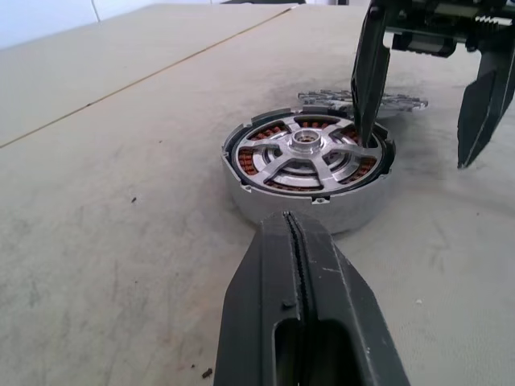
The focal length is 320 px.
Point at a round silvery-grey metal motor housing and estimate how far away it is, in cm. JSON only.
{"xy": [295, 160], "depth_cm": 15.4}
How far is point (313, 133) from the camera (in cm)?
16.5
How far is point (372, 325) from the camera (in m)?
0.058
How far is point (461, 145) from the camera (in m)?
0.163
